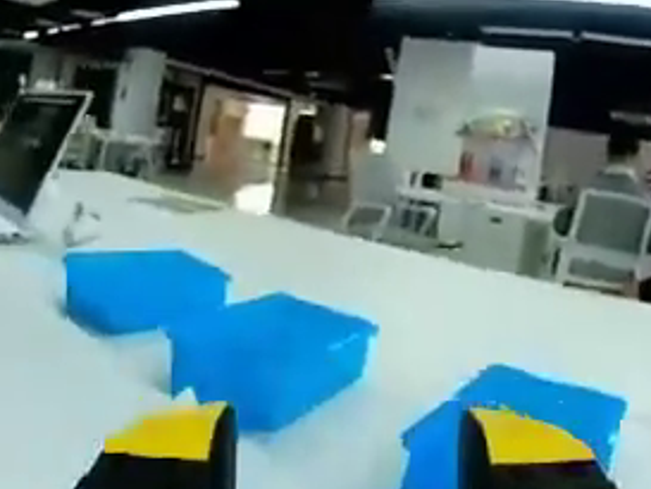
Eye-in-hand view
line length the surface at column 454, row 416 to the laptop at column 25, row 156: 80.3 centimeters.
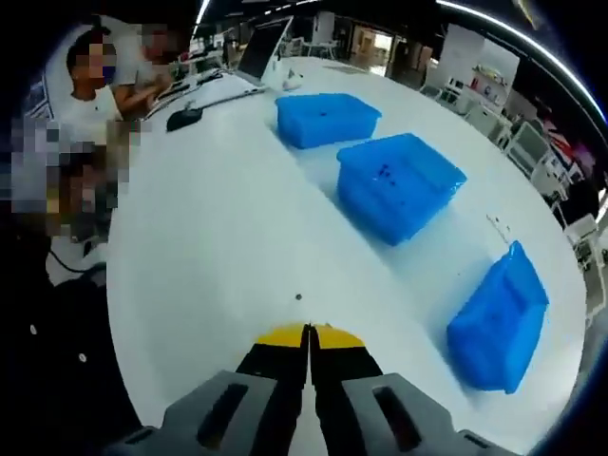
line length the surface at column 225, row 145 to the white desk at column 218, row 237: 19.2 centimeters.
